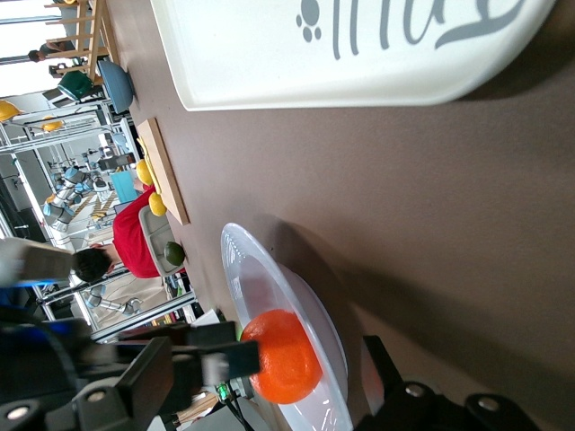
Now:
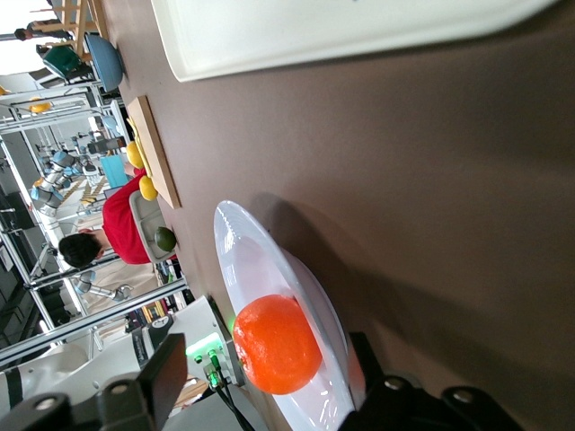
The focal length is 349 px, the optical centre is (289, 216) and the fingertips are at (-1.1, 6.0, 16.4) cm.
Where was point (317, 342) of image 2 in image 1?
[316, 355]
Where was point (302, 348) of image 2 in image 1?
[304, 360]
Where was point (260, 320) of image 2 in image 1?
[265, 333]
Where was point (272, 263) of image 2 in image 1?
[274, 281]
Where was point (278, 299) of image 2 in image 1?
[280, 314]
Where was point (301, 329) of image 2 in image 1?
[302, 342]
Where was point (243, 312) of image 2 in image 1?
[248, 326]
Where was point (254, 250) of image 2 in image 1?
[258, 269]
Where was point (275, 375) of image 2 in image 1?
[279, 386]
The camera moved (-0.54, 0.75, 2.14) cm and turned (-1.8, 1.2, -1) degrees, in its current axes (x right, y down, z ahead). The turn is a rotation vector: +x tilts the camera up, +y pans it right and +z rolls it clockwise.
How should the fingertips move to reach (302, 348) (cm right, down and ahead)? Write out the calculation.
Same point in image 1: (304, 360)
Lens distortion: small
Without the rotation = (304, 360) rotated by (1.8, -1.2, 1) degrees = (294, 347)
Parallax in x = 294 − 302 = -8 px, too small to triangulate
Estimated depth ≈ 22.7 cm
Right of the camera = (x − centre x) × depth / focal length = (302 − 289) × 22.7 / 349 = 0.8 cm
Down from the camera = (y − centre y) × depth / focal length = (348 − 216) × 22.7 / 349 = 8.6 cm
From the fingertips = (right, down, depth) − fingertips = (0.8, 8.6, 22.7) − (-1.1, 6.0, 16.4) = (1.9, 2.6, 6.3) cm
Is that point where the fingertips would close? no
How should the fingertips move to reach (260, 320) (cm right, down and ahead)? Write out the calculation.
Same point in image 1: (265, 333)
Lens distortion: small
Without the rotation = (265, 333) rotated by (1.8, -1.2, 1) degrees = (256, 321)
Parallax in x = 256 − 260 = -4 px, too small to triangulate
Estimated depth ≈ 23.8 cm
Right of the camera = (x − centre x) × depth / focal length = (260 − 289) × 23.8 / 349 = -2.0 cm
Down from the camera = (y − centre y) × depth / focal length = (320 − 216) × 23.8 / 349 = 7.1 cm
From the fingertips = (right, down, depth) − fingertips = (-2.0, 7.1, 23.8) − (-1.1, 6.0, 16.4) = (-0.9, 1.1, 7.4) cm
Is that point where the fingertips would close? no
